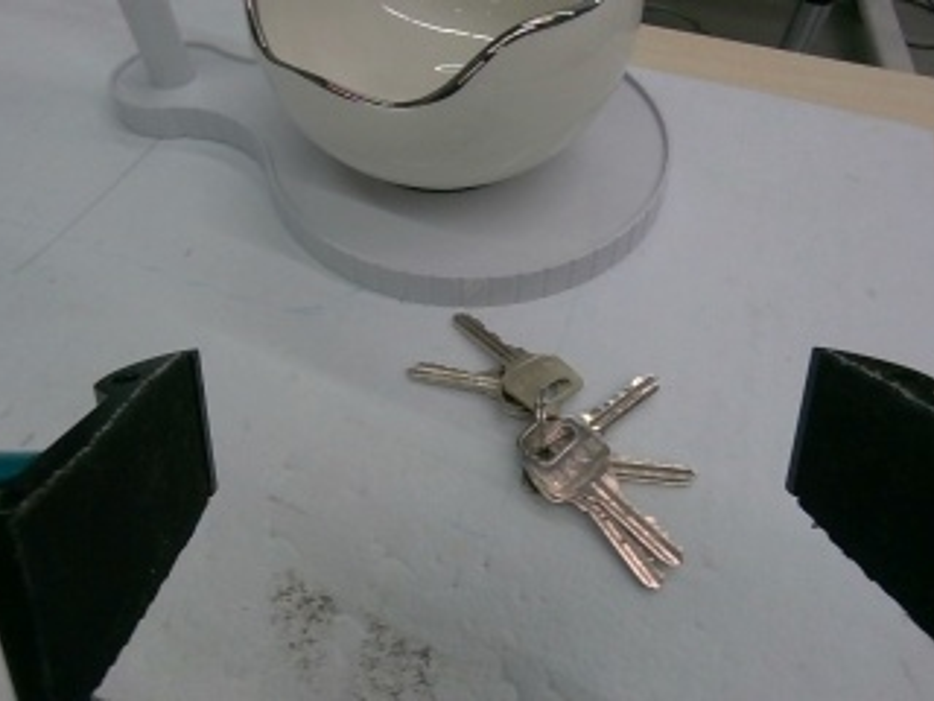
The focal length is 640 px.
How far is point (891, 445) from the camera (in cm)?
7.6
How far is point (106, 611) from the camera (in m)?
0.066
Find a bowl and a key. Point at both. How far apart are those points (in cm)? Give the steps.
Bowl: at (442, 92), depth: about 18.1 cm
Key: at (538, 372), depth: about 20.8 cm
Gap across the image: about 8.7 cm
Depth gap = 20.8 - 18.1 = 2.7 cm
Distance = sqrt(gap across the image^2 + depth gap^2) = sqrt(8.7^2 + 2.7^2) = 9.1 cm
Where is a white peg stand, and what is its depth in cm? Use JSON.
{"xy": [506, 240], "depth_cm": 23.1}
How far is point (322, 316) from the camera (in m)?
0.230
